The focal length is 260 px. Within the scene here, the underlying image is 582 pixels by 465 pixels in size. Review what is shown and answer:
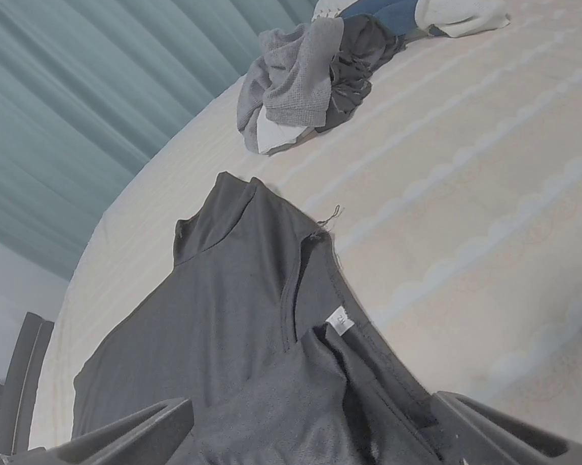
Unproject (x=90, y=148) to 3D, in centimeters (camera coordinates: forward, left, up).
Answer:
(142.5, 126.7, 57.0)

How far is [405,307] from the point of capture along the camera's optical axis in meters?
0.162

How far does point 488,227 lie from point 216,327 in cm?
26.0

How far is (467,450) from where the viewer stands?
53 mm

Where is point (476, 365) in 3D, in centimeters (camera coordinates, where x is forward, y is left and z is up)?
(11.5, -10.5, -7.2)

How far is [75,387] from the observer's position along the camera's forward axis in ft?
1.356

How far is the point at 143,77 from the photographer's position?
1.261m

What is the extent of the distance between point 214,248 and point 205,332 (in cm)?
11.8

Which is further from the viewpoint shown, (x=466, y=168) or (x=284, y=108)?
(x=284, y=108)

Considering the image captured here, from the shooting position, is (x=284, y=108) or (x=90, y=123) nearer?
(x=284, y=108)

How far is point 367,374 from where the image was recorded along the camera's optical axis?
0.142m

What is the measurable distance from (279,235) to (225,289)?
84mm

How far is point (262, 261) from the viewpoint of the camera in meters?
0.263

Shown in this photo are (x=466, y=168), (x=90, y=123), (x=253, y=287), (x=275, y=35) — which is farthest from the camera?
(x=90, y=123)

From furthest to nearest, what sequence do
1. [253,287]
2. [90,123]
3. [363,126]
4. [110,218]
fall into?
[90,123] > [110,218] > [363,126] > [253,287]

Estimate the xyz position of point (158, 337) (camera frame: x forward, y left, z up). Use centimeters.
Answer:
(31.3, 18.0, -13.5)

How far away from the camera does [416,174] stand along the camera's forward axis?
0.224 meters

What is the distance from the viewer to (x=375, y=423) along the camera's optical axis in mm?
123

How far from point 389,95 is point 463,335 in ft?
1.048

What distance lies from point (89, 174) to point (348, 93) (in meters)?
1.874

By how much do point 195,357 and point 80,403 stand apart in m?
0.384

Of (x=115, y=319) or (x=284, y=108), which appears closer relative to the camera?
(x=284, y=108)

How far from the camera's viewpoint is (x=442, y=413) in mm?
69
